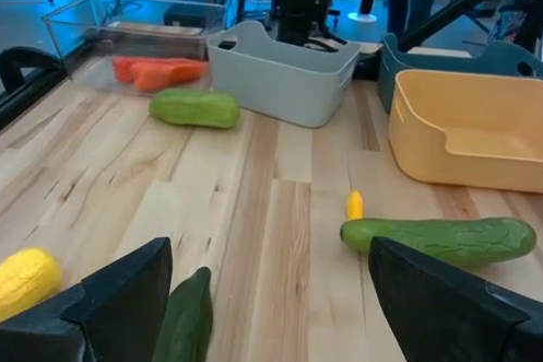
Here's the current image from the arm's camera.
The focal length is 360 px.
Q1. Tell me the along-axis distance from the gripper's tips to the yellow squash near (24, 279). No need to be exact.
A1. 12 centimetres.

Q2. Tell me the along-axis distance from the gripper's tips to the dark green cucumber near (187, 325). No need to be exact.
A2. 10 centimetres.

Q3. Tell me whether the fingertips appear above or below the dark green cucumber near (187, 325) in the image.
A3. Above.

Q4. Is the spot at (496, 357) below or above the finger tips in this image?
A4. Below.

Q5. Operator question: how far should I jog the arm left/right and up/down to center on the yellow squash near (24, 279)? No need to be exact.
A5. 17 centimetres to the left and 9 centimetres down.

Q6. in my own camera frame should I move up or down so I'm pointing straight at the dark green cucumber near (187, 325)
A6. Down.

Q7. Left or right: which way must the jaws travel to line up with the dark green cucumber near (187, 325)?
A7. Left.

